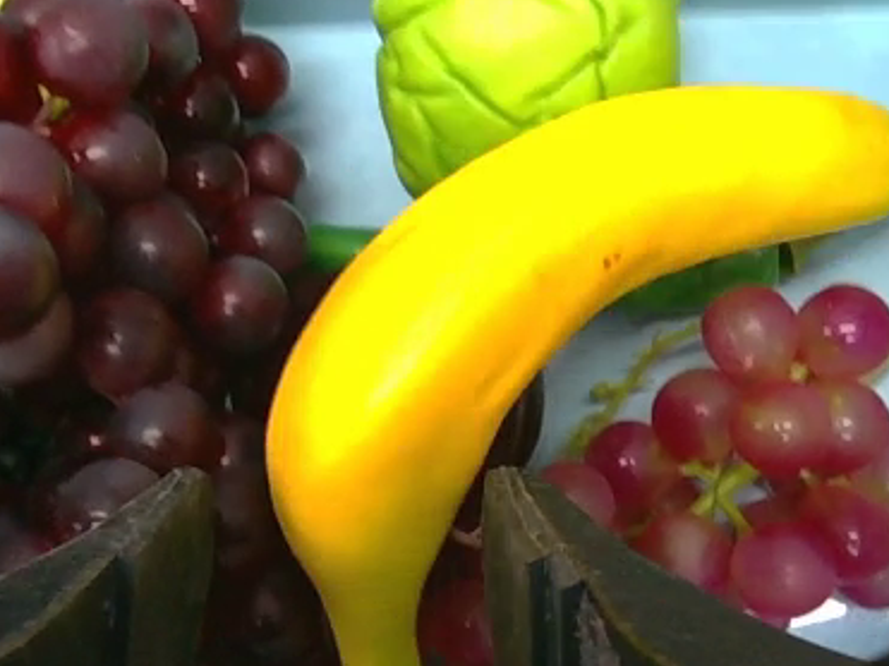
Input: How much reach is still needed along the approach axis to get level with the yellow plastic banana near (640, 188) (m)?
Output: 0.036 metres.
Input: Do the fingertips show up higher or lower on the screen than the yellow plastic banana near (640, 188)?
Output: Lower.
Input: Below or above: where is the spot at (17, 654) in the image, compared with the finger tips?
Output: Below.
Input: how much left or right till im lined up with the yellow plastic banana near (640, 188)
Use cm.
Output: Right by 4.7 centimetres.
